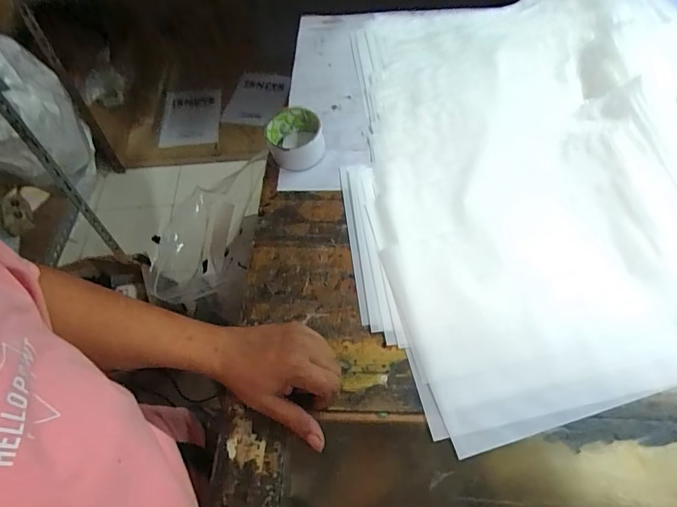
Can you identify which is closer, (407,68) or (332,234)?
(332,234)

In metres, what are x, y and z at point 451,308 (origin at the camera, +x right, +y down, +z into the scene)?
(0.135, 0.066, 0.510)

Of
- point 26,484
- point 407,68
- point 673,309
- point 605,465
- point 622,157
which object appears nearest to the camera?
point 26,484

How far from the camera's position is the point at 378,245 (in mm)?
549

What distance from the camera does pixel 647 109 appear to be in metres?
0.580

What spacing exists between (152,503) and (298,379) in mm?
155

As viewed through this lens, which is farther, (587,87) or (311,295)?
(587,87)

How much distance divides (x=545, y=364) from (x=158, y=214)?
65.91 inches

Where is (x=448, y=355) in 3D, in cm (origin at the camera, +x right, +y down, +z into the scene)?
(12.4, 11.5, 48.0)

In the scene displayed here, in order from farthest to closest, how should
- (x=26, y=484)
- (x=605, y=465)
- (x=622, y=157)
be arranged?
(x=622, y=157)
(x=605, y=465)
(x=26, y=484)

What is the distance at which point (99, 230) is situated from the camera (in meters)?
1.315

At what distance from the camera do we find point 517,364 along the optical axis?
473mm

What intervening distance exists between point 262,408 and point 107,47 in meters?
1.698

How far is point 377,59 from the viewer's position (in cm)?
76.7

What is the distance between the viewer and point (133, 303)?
43.9 cm

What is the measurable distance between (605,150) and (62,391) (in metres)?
0.663

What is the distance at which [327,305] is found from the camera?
0.515 metres

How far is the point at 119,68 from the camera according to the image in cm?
170.3

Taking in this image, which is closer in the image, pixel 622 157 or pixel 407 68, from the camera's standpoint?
pixel 622 157

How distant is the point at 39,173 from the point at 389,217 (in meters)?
1.105

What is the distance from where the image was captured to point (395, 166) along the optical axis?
0.620m

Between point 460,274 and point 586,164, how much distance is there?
23.8cm

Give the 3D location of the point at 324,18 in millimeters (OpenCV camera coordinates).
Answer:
(-30, -495, 896)
